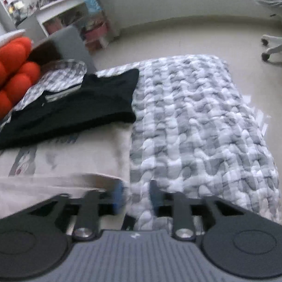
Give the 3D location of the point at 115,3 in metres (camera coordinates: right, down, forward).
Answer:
(-0.282, -1.633, 1.542)

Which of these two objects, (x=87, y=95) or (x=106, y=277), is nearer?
(x=106, y=277)

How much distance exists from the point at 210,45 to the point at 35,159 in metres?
1.45

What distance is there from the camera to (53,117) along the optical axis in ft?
1.09

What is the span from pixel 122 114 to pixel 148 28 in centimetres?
202.9

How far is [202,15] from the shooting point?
1.49 m

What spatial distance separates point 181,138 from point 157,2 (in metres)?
2.01

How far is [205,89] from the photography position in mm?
268

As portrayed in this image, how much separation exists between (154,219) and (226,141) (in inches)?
5.14

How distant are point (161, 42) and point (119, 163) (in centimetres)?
153.9

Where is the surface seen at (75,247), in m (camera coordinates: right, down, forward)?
(-0.021, 0.035, 0.045)

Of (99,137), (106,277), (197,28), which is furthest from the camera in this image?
(197,28)

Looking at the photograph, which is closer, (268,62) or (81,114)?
(81,114)

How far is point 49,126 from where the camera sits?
0.31 meters

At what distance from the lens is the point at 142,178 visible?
0.20 m

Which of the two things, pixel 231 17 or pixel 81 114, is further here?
pixel 231 17

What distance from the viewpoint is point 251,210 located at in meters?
0.14

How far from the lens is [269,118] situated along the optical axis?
64.8 cm

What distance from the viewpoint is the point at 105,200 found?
0.270ft

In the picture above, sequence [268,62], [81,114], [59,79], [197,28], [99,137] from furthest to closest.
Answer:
1. [197,28]
2. [268,62]
3. [59,79]
4. [81,114]
5. [99,137]

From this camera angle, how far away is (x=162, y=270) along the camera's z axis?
0.124 feet

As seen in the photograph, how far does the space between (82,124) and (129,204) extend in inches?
6.22

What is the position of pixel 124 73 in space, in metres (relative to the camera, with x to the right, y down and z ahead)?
(-0.033, -0.137, 0.331)
